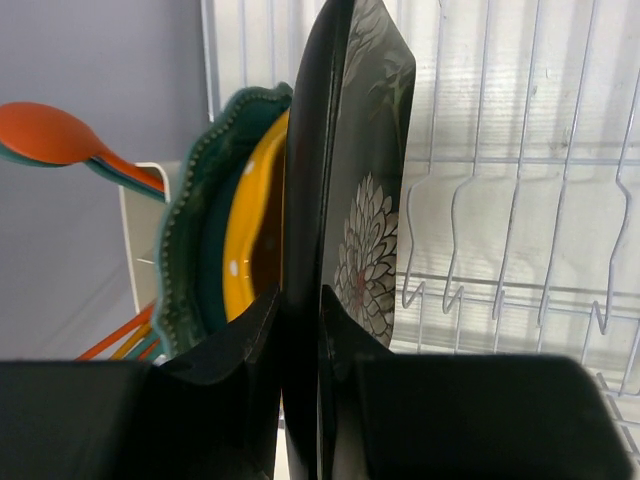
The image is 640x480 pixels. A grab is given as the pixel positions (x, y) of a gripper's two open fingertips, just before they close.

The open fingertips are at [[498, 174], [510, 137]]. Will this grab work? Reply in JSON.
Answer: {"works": true}

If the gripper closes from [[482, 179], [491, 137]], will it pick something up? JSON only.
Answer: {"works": true}

